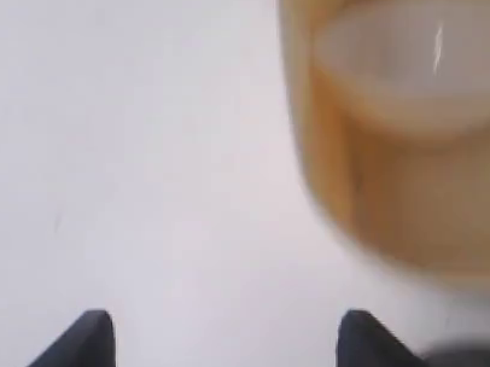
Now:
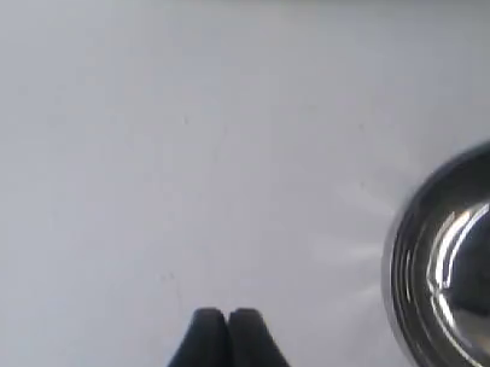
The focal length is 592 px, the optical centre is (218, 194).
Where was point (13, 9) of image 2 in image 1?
[256, 151]
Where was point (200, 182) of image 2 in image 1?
[431, 326]
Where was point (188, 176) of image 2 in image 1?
[418, 319]
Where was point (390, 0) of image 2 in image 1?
out of view
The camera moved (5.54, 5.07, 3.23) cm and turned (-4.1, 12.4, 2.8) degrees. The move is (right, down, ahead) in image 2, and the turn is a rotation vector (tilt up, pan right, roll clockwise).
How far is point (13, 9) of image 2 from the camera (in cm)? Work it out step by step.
Same point in image 1: (256, 151)
Lens distortion: small
Without the rotation = (256, 151) rotated by (4.1, -12.4, -2.8) degrees = (124, 109)
Shift in x = 124 - 13 = 111 px
Pixels from centre = 124 - 218 = -94 px
Depth = (focal length * move right - pixels from centre * move ahead) / shift = (592 * 5.54 - (-94) * 3.23) / 111 = (3279.68 - (-303.62)) / 111 = 3583.3 / 111 = 32.3 cm
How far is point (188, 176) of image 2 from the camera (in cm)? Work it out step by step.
Same point in image 1: (418, 319)
Lens distortion: small
Without the rotation = (418, 319) rotated by (4.1, -12.4, -2.8) degrees = (286, 264)
Shift in x = 286 - 188 = 98 px
Pixels from centre = 286 - 218 = 68 px
Depth = (focal length * move right - pixels from centre * move ahead) / shift = (592 * 5.54 - 68 * 3.23) / 98 = (3279.68 - 219.64) / 98 = 3060.04 / 98 = 31.2 cm
